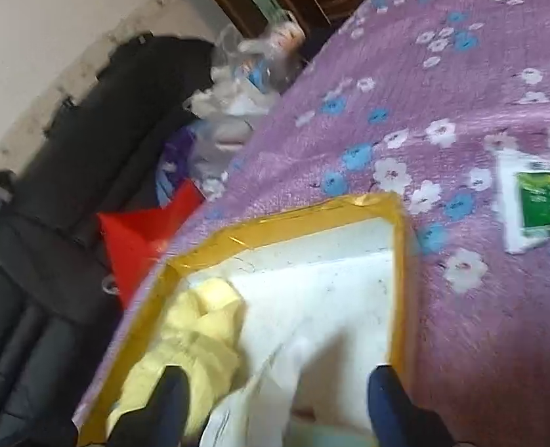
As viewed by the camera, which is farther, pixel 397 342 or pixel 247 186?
pixel 247 186

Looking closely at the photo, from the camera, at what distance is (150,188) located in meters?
1.153

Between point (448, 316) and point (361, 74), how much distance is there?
290 mm

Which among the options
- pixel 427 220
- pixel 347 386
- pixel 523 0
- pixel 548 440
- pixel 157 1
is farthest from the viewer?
pixel 157 1

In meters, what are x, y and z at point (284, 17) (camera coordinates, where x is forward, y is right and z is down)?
(1.108, 0.027, -0.626)

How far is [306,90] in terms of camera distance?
16.86 inches

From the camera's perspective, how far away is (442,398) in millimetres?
158

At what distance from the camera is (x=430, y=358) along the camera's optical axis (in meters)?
0.174

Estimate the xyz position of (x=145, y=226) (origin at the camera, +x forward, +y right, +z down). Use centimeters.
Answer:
(85.5, -28.4, 0.2)

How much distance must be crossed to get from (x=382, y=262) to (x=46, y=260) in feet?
3.233

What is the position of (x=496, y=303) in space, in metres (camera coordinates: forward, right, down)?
(0.172, 0.108, 0.036)

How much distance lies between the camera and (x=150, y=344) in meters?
0.268

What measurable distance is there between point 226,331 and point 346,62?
0.333 metres

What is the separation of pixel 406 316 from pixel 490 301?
2.06 inches

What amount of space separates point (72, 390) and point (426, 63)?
1.021 metres

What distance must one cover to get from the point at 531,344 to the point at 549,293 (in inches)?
1.09

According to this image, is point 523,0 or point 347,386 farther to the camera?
point 523,0

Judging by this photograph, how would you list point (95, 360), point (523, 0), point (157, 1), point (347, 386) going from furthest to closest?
point (157, 1), point (95, 360), point (523, 0), point (347, 386)

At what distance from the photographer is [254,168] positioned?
36.1cm

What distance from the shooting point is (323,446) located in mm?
138

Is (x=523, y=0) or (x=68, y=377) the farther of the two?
(x=68, y=377)

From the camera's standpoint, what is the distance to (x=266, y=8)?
4.929 feet

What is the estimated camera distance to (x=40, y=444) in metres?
0.117
